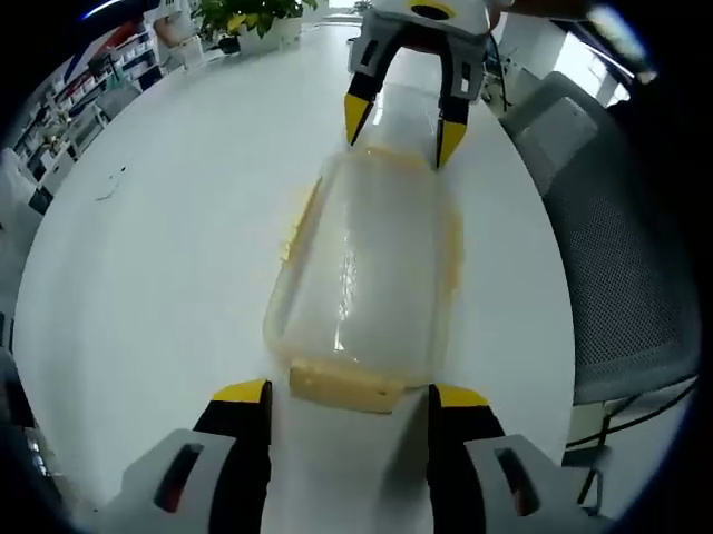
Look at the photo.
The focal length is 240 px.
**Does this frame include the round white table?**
Yes.

